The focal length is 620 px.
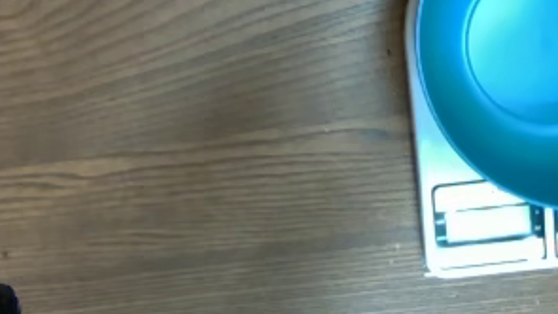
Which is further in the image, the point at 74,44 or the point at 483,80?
the point at 74,44

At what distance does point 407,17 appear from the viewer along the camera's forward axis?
1.200ft

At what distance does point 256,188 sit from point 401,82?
11.5 centimetres

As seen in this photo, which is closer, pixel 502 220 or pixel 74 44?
pixel 502 220

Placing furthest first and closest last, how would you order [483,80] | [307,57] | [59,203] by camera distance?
[59,203], [307,57], [483,80]

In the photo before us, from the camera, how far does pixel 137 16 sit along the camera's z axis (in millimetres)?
393

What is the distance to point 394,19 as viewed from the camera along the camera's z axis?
37.9 centimetres

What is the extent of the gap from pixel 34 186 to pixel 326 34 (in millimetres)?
212

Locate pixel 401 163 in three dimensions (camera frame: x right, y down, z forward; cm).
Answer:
(7.9, 0.4, 39.0)

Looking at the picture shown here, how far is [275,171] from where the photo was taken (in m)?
0.398

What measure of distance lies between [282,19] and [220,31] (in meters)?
0.040

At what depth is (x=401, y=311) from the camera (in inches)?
15.90

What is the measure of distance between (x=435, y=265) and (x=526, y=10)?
165 mm

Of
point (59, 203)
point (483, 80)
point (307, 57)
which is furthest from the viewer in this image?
point (59, 203)

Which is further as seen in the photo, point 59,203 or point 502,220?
point 59,203

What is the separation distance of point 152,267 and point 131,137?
86 mm

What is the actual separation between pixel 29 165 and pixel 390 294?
248mm

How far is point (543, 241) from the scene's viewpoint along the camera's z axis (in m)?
0.374

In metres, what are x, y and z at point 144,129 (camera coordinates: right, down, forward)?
(-0.085, -0.018, 0.402)

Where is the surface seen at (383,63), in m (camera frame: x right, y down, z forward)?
(0.066, -0.059, 0.383)

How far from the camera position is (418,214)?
1.293ft

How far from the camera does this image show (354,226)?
39.9 centimetres

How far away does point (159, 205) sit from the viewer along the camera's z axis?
408 mm
